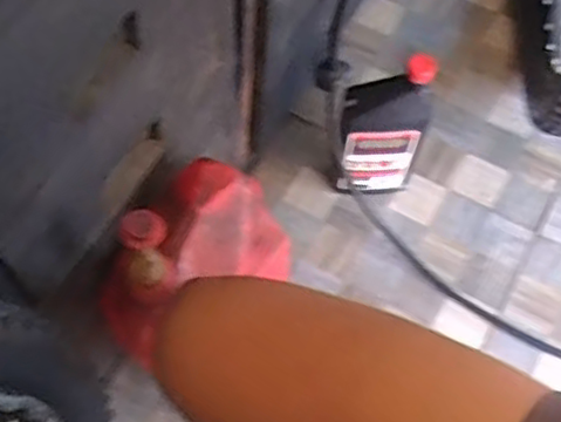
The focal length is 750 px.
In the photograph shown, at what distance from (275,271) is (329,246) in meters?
0.193

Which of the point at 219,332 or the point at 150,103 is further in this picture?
the point at 150,103

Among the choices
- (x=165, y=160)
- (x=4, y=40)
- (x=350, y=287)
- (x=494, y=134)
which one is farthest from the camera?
(x=494, y=134)

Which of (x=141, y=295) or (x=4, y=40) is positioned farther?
(x=141, y=295)

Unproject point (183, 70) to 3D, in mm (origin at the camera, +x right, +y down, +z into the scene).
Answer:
(-92, -133, 720)

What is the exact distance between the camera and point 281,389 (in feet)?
1.520

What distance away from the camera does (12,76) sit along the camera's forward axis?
0.475m

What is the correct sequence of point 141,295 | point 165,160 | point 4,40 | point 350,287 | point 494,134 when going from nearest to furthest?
point 4,40
point 141,295
point 165,160
point 350,287
point 494,134

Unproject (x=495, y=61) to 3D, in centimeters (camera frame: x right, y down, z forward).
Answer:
(33.7, -23.3, 119.6)

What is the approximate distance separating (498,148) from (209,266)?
23.50 inches

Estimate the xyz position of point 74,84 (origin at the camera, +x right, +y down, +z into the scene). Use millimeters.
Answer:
(-152, -93, 559)

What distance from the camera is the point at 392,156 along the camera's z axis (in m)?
1.009

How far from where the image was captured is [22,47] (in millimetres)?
467

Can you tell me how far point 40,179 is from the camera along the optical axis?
1.847ft

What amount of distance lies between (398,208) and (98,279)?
0.493m

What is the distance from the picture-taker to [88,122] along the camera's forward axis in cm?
60.0

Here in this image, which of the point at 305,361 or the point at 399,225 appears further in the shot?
the point at 399,225

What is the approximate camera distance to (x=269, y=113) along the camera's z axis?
1104 millimetres

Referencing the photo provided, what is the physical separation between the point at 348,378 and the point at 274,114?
0.700m

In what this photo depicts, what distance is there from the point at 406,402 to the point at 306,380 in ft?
0.204

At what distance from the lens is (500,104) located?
1.169m

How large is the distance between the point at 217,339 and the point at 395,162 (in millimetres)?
588

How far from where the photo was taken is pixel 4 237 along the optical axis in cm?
55.4
